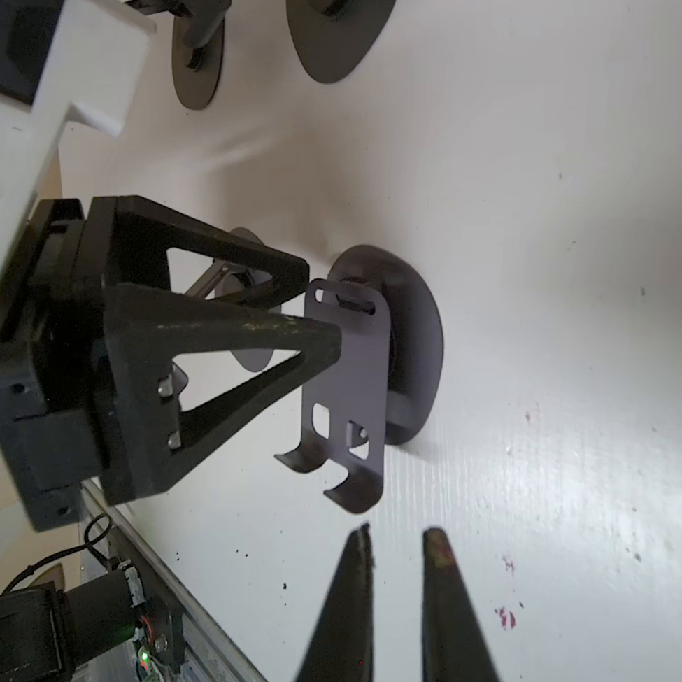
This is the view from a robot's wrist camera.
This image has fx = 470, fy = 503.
[INFO] forward gap from fingertips along the gripper's pointing direction to the phone stand at 345,378: 0.108 metres
[INFO] the phone stand at 345,378 left/right from fingers: left by 0.023 metres
